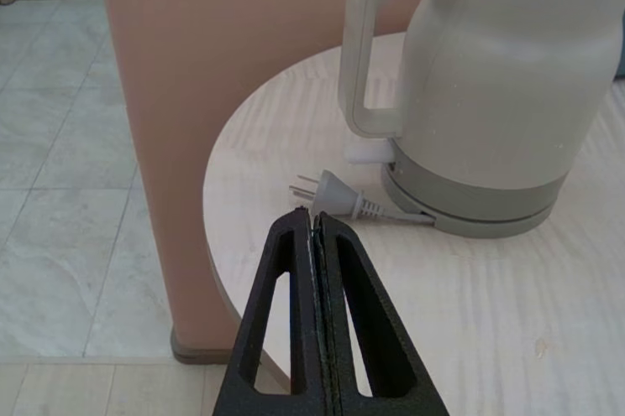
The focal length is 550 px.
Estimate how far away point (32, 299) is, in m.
1.35
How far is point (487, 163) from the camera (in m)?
0.38
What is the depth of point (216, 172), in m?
0.48
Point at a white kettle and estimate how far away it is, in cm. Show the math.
Location: (510, 60)
Edges: (338, 91), (606, 91)
Apparent size = 606 - 338 = 268 px
Physical size ≈ 17.4 cm
Depth = focal length × physical size / apparent size = 550 × 17.4 / 268 = 35.7 cm
